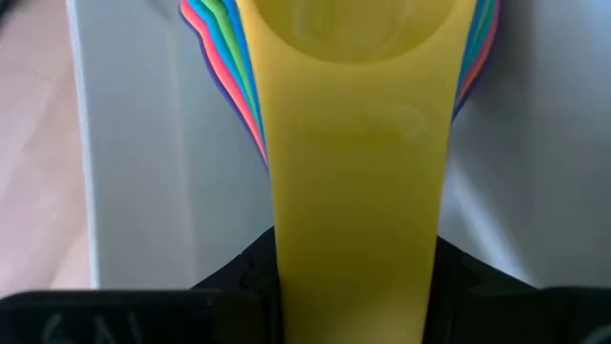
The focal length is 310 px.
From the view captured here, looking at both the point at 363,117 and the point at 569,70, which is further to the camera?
the point at 569,70

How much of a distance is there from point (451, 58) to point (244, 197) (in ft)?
0.361

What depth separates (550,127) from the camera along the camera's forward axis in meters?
0.137

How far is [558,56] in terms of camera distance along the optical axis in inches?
5.47

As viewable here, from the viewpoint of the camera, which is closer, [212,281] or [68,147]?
[212,281]

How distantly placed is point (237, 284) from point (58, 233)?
0.498 feet

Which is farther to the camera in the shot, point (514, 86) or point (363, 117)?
point (514, 86)

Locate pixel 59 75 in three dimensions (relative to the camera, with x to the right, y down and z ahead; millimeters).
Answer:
(-132, -52, 163)

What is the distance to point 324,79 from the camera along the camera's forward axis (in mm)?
58

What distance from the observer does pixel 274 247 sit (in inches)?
3.03

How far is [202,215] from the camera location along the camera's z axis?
0.145 meters

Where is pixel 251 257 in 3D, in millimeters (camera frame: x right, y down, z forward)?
(-13, 19, 72)

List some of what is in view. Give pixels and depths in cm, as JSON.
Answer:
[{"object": "yellow measuring cup", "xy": [353, 38], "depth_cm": 5.7}]

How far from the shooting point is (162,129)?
0.147 m

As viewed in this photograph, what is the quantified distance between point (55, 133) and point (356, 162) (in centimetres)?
17.6

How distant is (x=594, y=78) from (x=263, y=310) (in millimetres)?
171

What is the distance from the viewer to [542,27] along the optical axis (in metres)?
0.140

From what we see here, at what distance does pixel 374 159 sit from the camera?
0.202ft
